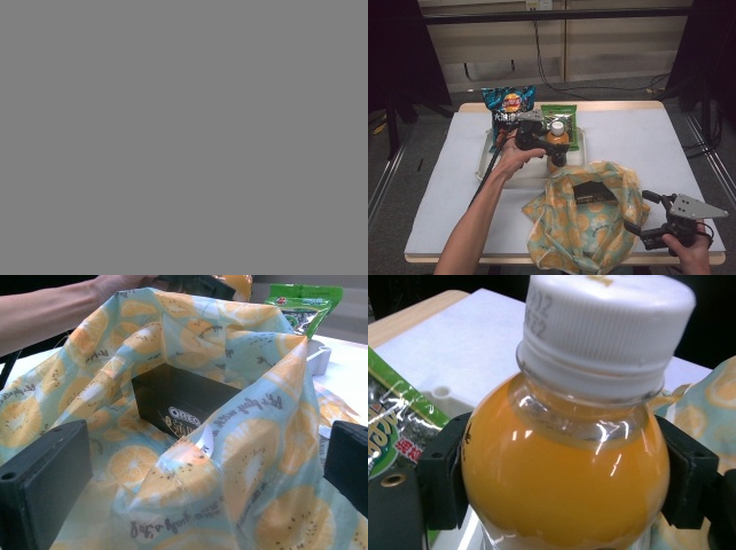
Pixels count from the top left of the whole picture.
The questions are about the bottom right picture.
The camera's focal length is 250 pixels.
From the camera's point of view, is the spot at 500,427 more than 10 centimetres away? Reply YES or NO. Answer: NO
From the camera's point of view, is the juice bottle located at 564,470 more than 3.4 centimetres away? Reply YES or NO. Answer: YES
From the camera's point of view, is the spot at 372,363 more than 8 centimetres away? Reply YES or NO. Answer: YES
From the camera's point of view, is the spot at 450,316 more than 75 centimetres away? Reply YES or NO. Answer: NO
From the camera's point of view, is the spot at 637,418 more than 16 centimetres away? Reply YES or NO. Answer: NO
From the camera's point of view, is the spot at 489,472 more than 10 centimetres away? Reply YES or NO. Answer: NO
